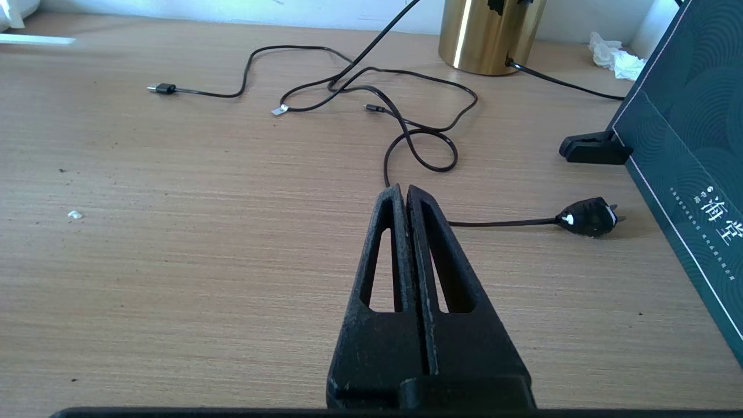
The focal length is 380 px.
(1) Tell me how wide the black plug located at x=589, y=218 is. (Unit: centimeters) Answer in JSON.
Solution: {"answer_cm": 3.3}
